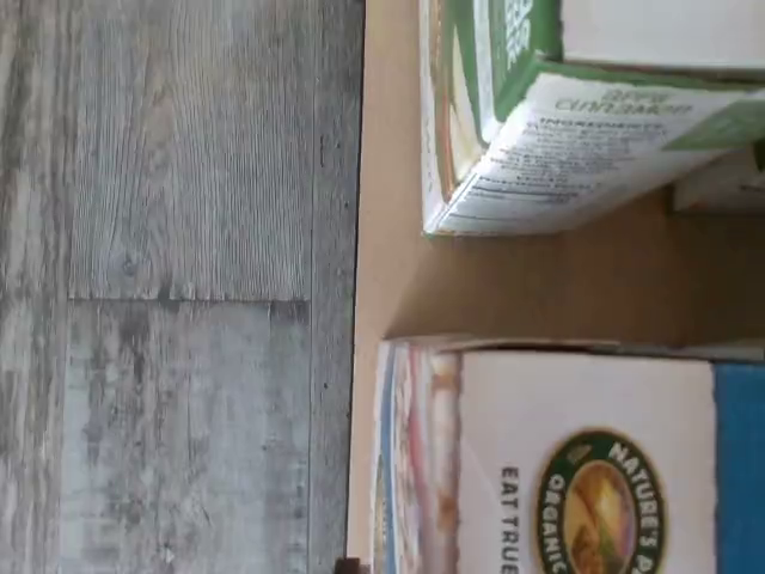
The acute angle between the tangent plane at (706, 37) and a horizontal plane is 4 degrees.
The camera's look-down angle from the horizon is 85 degrees.
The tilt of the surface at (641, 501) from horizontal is 7 degrees.
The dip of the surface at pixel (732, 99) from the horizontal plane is 88 degrees.
